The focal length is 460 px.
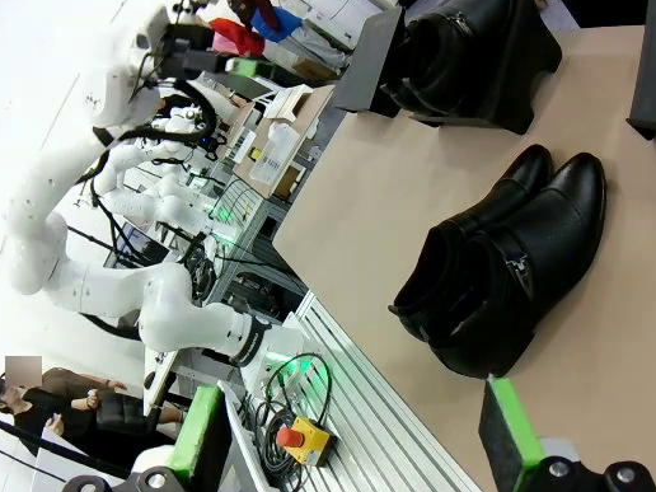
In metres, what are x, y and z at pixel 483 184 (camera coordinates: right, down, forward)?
(0.218, -0.087, 0.616)

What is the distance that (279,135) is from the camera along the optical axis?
86.99 inches

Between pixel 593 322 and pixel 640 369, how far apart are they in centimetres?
7.3

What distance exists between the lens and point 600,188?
16.39 inches

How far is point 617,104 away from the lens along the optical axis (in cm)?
46.2

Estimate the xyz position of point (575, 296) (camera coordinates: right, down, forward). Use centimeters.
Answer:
(24.9, 4.9, 41.5)

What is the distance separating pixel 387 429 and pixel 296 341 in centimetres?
38.2

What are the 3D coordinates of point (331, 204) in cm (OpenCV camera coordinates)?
(0.7, -9.4, 102.8)

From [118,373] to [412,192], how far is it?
3.221m

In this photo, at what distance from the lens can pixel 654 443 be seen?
0.278m

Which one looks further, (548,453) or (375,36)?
(375,36)

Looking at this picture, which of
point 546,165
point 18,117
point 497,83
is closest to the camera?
point 546,165

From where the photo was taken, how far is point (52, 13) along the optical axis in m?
2.927

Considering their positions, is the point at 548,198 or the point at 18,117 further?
the point at 18,117

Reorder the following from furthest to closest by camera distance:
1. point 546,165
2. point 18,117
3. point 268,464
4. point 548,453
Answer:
point 18,117, point 268,464, point 546,165, point 548,453

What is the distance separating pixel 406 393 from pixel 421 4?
3.610 meters

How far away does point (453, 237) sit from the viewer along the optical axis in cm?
46.1

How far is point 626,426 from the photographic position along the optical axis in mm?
307

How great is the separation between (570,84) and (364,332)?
47.7cm

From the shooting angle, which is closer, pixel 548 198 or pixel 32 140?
pixel 548 198

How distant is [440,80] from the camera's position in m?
0.574

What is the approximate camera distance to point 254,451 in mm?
1013

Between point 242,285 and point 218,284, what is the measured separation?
407 mm
